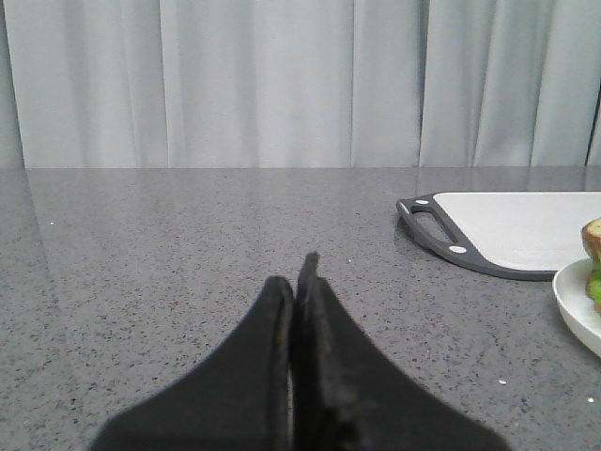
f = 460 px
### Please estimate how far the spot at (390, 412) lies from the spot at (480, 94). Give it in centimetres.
The actual distance between the spot at (390, 412) and the spot at (480, 94) is close to 76.7 centimeters.

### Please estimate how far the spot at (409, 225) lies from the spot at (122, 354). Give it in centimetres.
The actual distance between the spot at (409, 225) and the spot at (122, 354) is close to 29.4 centimeters.

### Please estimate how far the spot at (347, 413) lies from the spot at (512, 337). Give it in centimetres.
The actual distance between the spot at (347, 413) and the spot at (512, 337) is close to 28.0 centimeters.

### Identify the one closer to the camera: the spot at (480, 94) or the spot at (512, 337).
Out of the spot at (480, 94) and the spot at (512, 337), closest to the camera is the spot at (512, 337).

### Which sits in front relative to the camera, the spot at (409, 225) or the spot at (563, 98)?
The nearer to the camera, of the spot at (409, 225) and the spot at (563, 98), is the spot at (409, 225).

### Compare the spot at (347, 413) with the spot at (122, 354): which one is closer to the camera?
Of the spot at (347, 413) and the spot at (122, 354), the lower depth value goes to the spot at (347, 413).

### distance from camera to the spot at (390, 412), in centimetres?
Relative to the camera, the spot at (390, 412) sits at a depth of 6.2 centimeters.

